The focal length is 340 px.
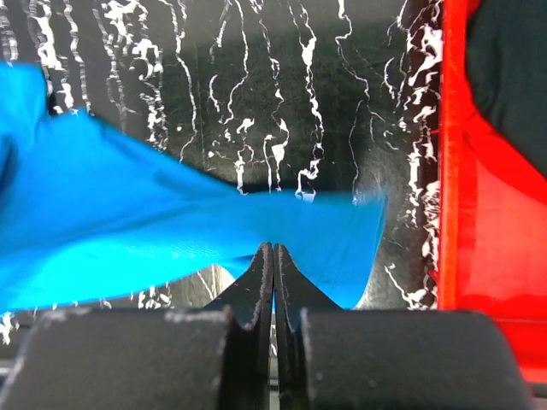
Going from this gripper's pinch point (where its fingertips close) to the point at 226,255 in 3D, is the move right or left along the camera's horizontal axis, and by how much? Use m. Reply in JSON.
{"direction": "left", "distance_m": 0.046}

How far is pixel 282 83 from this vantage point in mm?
362

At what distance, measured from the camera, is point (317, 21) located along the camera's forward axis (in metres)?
0.35

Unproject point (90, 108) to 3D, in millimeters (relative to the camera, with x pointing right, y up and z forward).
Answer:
(-230, 123, 409)

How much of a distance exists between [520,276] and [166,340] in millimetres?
410

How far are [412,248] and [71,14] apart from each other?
1.578 feet

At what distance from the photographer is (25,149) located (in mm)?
424

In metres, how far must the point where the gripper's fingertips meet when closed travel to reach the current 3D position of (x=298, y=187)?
0.23

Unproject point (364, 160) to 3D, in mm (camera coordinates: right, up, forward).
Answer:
(94, 52, 359)

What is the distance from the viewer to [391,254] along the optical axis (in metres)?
0.37

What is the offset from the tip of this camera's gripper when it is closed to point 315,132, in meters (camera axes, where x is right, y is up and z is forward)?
(0.044, 0.102, 0.215)

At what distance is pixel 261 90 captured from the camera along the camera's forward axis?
367 millimetres

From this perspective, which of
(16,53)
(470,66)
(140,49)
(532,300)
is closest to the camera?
(470,66)

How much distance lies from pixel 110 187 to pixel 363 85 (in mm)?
315

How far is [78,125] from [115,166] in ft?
0.24

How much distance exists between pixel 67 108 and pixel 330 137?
32.7cm

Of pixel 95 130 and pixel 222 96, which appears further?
pixel 95 130

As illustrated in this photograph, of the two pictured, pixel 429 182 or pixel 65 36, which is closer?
pixel 429 182

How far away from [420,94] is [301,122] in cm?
12.5

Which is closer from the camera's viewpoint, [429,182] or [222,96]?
[429,182]

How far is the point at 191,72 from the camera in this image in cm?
37.9

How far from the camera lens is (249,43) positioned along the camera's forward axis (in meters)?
0.36

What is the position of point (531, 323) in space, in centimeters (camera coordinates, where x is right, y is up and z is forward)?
(26.6, -12.0, 34.6)

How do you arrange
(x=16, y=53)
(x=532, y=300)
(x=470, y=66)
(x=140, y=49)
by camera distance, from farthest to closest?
(x=16, y=53), (x=140, y=49), (x=532, y=300), (x=470, y=66)

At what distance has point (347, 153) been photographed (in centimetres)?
36.1

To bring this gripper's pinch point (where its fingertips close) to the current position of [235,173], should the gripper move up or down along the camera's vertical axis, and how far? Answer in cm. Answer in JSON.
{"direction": "up", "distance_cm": 6.0}

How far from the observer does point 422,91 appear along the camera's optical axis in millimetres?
338
